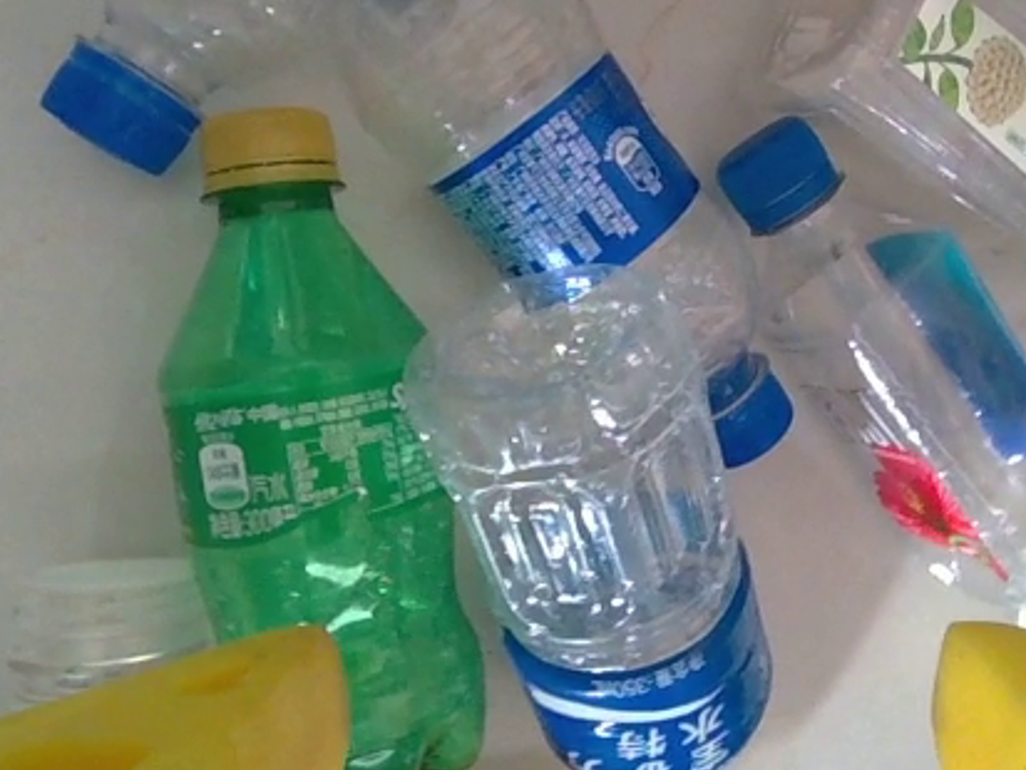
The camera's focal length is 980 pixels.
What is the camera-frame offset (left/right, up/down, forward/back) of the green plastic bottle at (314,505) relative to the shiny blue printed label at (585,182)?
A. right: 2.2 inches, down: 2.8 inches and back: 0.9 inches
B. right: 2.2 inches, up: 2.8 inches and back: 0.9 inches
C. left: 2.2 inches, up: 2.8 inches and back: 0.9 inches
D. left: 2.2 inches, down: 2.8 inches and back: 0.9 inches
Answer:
D
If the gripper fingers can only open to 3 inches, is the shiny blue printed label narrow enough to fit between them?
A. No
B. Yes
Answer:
B
